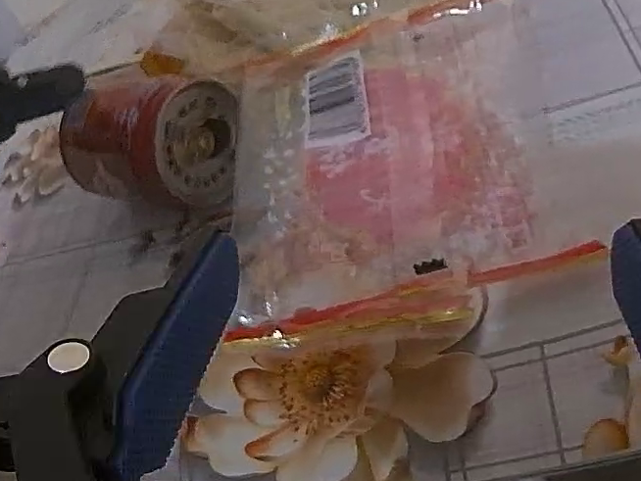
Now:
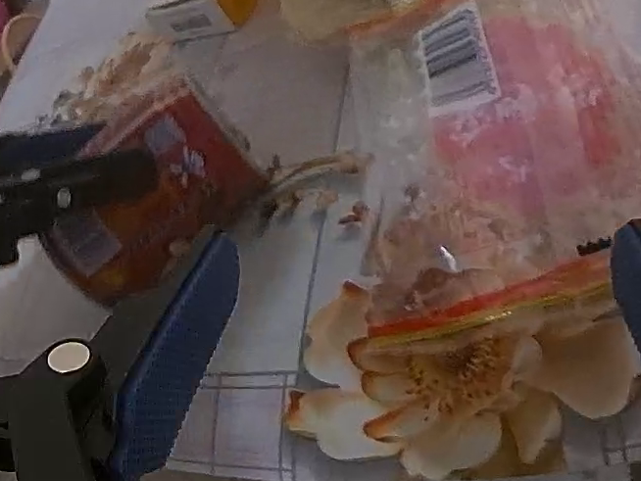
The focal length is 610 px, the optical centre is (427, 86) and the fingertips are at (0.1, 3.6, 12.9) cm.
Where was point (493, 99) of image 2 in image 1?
[363, 137]
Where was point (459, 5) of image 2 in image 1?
[345, 53]
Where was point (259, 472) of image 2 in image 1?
out of view
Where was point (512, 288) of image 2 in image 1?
[355, 303]
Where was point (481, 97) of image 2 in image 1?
[353, 135]
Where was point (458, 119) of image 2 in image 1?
[329, 152]
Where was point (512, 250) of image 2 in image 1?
[361, 270]
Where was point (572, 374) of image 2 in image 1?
[418, 401]
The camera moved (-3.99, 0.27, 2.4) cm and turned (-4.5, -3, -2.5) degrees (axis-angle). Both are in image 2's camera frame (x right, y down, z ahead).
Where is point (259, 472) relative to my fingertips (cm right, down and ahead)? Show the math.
In image 1: out of view, so can't triangulate
Depth by eye ≈ 17.0 cm
Right of the camera ≈ -5.7 cm
Down from the camera ≈ 13.0 cm
From the fingertips = (right, down, depth) - fingertips = (-5.7, 13.0, 17.0) - (0.1, 3.6, 12.9) = (-5.8, 9.4, 4.1) cm
Between the fingers? no
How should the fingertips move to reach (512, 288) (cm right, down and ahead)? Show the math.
In image 1: (355, 303)
Lens distortion: small
Corrected for the turn = (355, 303) rotated by (4.5, 3, 2.5) degrees = (380, 247)
Disparity in x = 380 - 512 = -132 px
Pixels from centre = 380 - 427 = -47 px
Depth = (focal length * move right - pixels from centre * move ahead) / disparity = (610 * (-3.99) - (-47) * 2.4) / (-132) = (-2433.9 - (-112.8)) / (-132) = -2321.1 / (-132) = 17.6 cm
Right of the camera ≈ 2.6 cm
Down from the camera ≈ 6.1 cm
From the fingertips = (right, down, depth) - fingertips = (2.6, 6.1, 17.6) - (0.1, 3.6, 12.9) = (2.5, 2.5, 4.7) cm
Between the fingers? no
